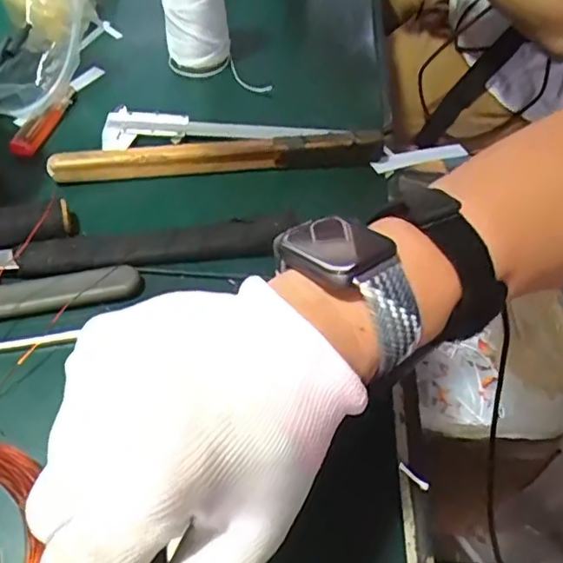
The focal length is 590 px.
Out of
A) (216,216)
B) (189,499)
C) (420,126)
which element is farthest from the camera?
(420,126)

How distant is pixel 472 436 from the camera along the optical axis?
664mm

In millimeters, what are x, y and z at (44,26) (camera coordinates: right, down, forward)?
(-232, -249, 573)

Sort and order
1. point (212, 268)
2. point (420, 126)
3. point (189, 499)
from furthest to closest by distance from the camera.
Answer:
point (420, 126)
point (212, 268)
point (189, 499)

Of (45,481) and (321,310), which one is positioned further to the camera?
(321,310)

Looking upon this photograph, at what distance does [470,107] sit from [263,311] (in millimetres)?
760

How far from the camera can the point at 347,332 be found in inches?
8.68

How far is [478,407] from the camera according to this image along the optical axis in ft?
3.010

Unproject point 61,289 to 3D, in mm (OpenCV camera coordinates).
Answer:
(-148, 6, 393)

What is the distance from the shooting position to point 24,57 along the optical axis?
0.539 meters

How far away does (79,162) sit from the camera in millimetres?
447

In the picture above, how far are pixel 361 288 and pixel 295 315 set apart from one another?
0.087 ft

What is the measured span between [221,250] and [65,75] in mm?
231

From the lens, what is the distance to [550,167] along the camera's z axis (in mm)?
300

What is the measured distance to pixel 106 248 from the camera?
1.361 feet

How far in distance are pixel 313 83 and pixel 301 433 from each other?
0.565 m

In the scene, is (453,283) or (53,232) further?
(53,232)

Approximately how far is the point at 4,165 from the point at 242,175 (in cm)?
19.9

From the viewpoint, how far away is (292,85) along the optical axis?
28.52 inches

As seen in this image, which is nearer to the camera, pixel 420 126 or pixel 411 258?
pixel 411 258

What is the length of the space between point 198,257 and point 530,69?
664 millimetres

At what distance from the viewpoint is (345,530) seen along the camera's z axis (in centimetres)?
42.6

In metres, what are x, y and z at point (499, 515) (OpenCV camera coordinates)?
(0.409, 0.440, 1.100)
